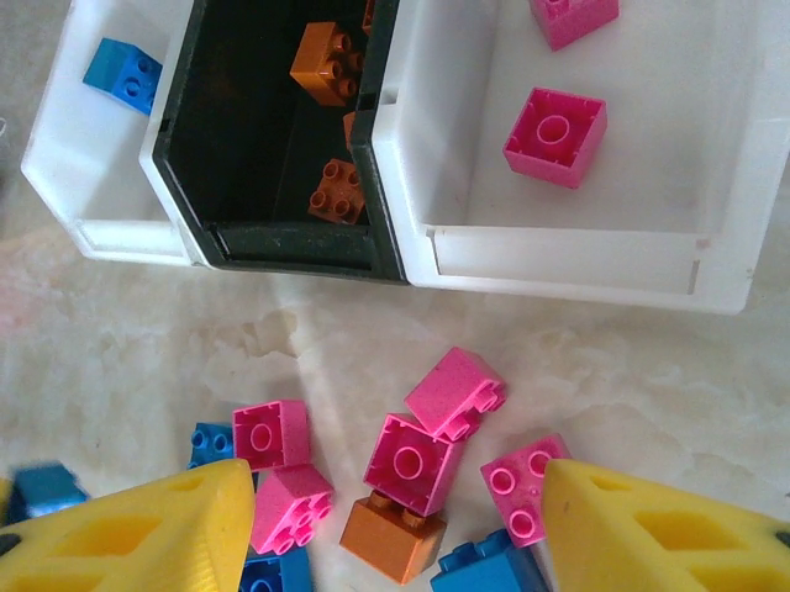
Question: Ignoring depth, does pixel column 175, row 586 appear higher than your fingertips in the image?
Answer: No.

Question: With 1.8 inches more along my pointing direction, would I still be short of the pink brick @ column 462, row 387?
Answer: Yes

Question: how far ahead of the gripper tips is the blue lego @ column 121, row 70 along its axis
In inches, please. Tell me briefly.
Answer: Looks like 10 inches.

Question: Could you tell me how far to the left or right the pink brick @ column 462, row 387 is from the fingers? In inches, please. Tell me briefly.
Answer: Just about 1 inch to the right.

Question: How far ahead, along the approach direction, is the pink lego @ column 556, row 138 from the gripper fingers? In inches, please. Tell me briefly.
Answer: About 6 inches, forward only.

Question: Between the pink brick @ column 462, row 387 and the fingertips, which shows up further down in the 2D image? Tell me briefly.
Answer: In the 2D image, the fingertips appear further down.

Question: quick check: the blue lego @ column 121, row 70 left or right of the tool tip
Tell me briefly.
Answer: The answer is left.

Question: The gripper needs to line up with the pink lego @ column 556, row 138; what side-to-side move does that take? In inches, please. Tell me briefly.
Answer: Roughly 3 inches to the right.

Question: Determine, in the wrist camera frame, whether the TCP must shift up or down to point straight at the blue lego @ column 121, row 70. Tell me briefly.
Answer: The gripper should go up.

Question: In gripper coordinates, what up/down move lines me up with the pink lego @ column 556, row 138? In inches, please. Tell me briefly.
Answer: You'd move 2 inches up.

